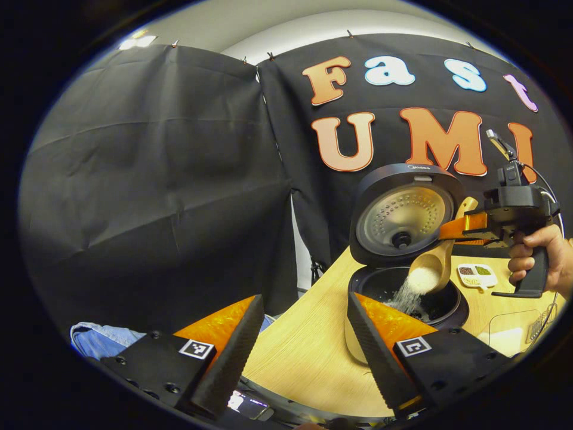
- the lid @ (404, 215) → the surface at (318, 80) length: 0.948 m.
- the surface at (381, 161) → the surface at (320, 198) length: 0.448 m.
- the surface at (359, 300) → the surface at (234, 245) length: 0.720 m.
- the surface at (342, 323) → the surface at (178, 181) length: 0.681 m.
- measured depth of the surface at (359, 300): 0.122 m.
- the lid @ (404, 215) depth (from camera): 0.309 m.
- depth at the surface at (234, 245): 0.783 m.
